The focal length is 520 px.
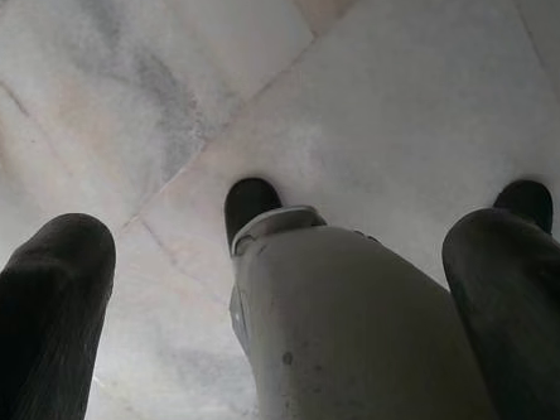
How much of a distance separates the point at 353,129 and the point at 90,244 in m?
0.519

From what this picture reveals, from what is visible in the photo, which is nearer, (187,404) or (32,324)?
(32,324)

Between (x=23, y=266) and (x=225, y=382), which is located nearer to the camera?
(x=23, y=266)

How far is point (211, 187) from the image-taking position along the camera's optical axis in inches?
22.91

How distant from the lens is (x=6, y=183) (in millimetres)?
567

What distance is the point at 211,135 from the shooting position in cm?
57.5

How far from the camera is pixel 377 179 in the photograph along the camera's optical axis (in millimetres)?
593

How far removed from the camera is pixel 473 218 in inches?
3.89

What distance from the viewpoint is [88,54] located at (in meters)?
0.555

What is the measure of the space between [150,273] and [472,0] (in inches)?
18.98

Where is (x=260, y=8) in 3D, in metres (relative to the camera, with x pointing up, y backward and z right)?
(0.227, -0.563, -0.023)

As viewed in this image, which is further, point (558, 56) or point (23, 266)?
point (558, 56)

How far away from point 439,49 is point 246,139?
0.240m

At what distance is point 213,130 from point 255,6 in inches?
5.73

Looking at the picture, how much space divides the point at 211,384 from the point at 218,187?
242 millimetres

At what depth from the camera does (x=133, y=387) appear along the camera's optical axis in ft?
1.989

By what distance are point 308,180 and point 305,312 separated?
0.464 m

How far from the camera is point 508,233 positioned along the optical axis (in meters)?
0.091

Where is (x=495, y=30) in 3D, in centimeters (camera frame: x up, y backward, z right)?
(20.2, -58.1, 24.1)

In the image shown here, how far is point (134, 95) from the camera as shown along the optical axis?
564mm

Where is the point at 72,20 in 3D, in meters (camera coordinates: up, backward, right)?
(0.214, -0.550, -0.235)
